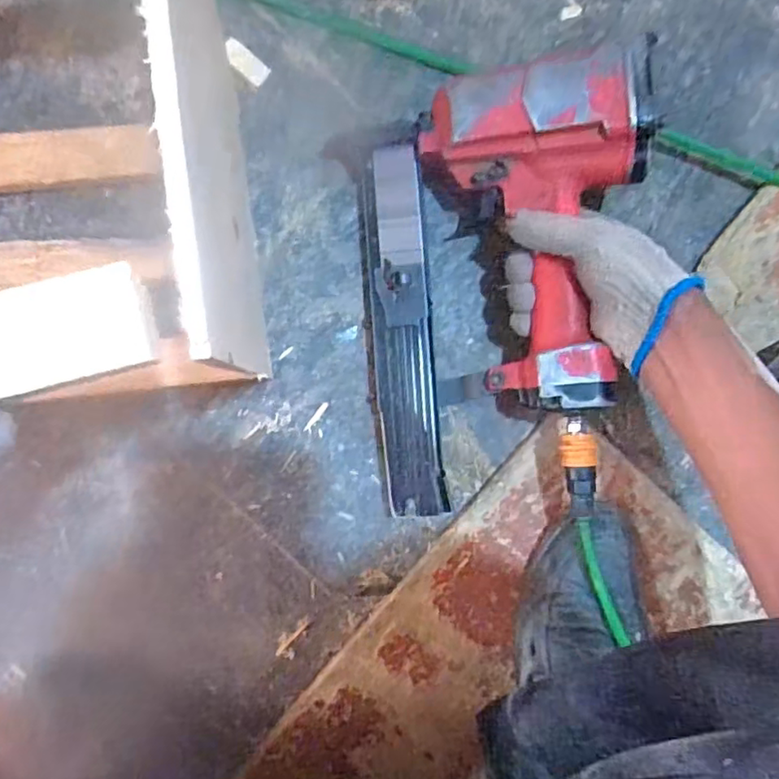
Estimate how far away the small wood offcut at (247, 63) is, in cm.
48.9
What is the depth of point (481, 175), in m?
0.409
